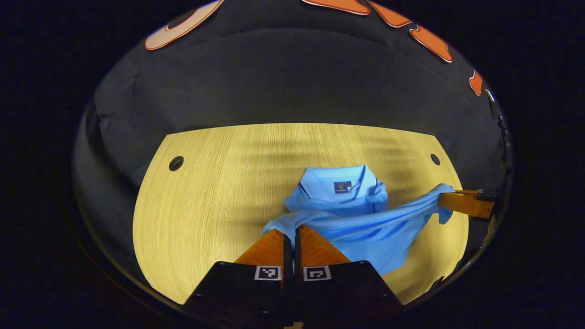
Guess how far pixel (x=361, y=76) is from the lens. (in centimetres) It's roughly 26.0 centimetres from the lens.
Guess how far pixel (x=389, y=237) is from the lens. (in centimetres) It's roughly 22.1 centimetres from the lens.
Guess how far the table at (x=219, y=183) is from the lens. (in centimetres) It's roughly 30.1 centimetres from the lens.
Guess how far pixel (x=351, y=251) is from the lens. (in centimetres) It's roughly 21.3 centimetres from the lens.
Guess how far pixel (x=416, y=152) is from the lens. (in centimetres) It's roughly 37.0 centimetres from the lens.
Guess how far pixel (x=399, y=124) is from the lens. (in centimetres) It's roughly 40.6 centimetres from the lens.
